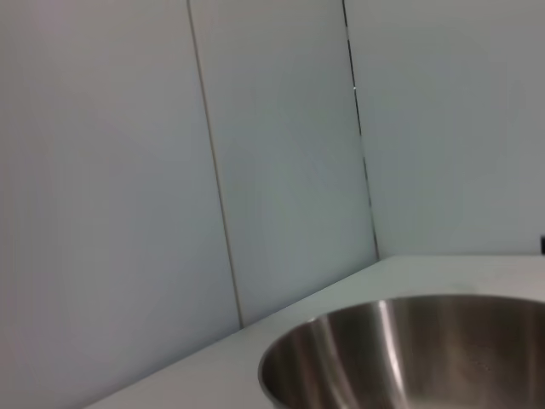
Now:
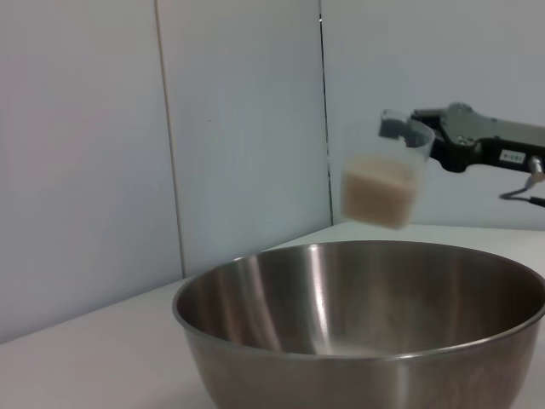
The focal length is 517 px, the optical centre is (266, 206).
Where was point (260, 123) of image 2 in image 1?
[304, 168]
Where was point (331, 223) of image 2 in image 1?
[377, 258]
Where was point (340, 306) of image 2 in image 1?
[413, 362]
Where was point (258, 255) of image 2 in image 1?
[328, 314]
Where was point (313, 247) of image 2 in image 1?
[382, 304]
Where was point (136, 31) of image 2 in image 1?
[187, 95]
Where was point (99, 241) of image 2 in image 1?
[162, 298]
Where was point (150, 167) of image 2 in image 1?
[205, 222]
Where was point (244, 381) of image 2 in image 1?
out of view
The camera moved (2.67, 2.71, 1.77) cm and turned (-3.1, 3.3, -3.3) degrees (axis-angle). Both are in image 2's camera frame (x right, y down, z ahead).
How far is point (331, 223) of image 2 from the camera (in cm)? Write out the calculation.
In image 1: (377, 258)
Lens distortion: small
With the camera's turn undone = (377, 258) rotated by (3.1, -3.3, 3.3) degrees = (343, 235)
Disparity in x = 343 - 331 = 12 px
Pixels from centre = 343 - 266 = 77 px
Depth = (focal length · move right - pixels from centre · move ahead) / disparity = (517 · 2.67 - 77 · 1.77) / 12 = (1380.39 - 136.29) / 12 = 1244.1 / 12 = 103.7 cm
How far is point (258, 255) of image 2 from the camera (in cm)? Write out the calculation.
In image 1: (328, 314)
Lens distortion: small
With the camera's turn undone = (328, 314) rotated by (3.1, -3.3, 3.3) degrees = (292, 287)
Disparity in x = 292 - 258 = 34 px
Pixels from centre = 292 - 266 = 26 px
Depth = (focal length · move right - pixels from centre · move ahead) / disparity = (517 · 2.67 - 26 · 1.77) / 34 = (1380.39 - 46.02) / 34 = 1334.37 / 34 = 39.2 cm
